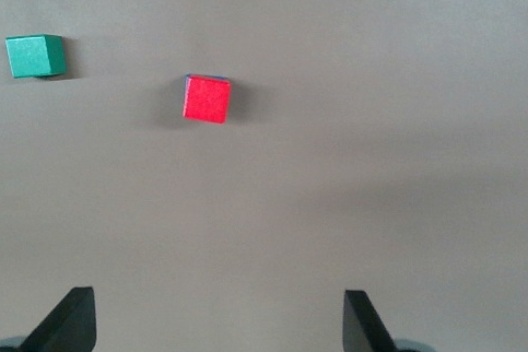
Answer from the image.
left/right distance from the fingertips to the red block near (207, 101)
My estimate is 42 millimeters to the left.
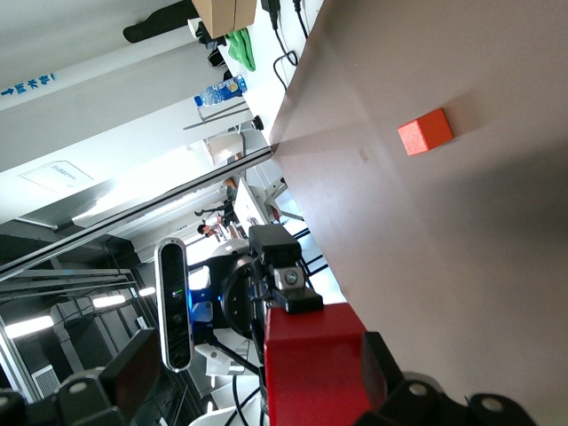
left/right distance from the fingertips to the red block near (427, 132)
My estimate is 217 millimeters to the right.
